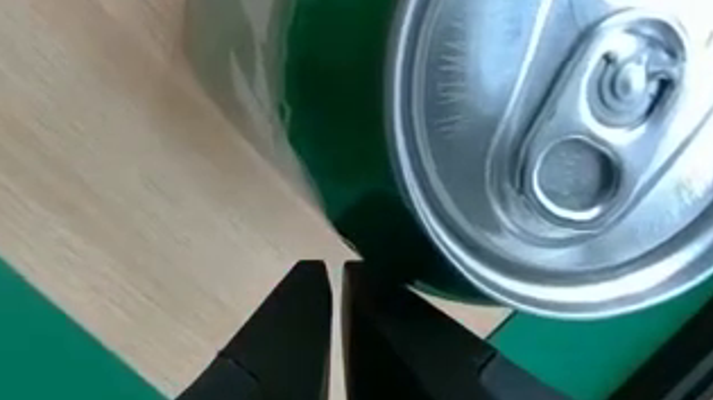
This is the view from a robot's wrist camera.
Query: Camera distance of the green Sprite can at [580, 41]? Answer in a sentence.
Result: The green Sprite can at [580, 41] sits 9 cm from the camera.
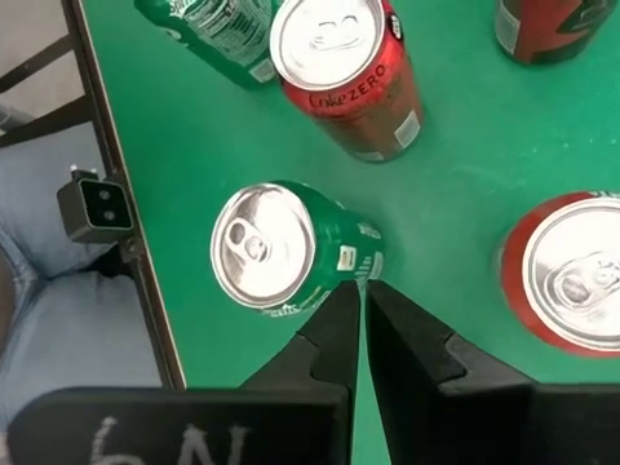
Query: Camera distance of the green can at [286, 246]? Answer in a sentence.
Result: The green can at [286, 246] sits 19 cm from the camera.
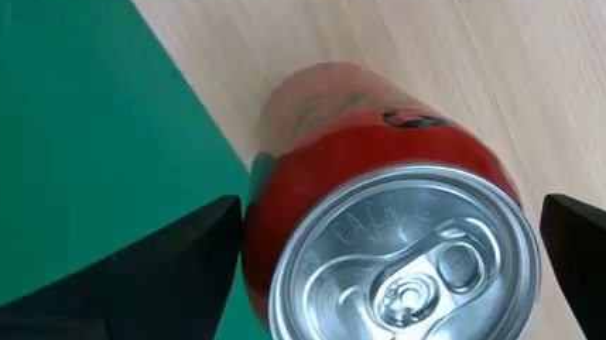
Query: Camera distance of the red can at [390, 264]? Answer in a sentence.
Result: The red can at [390, 264] sits 9 cm from the camera.
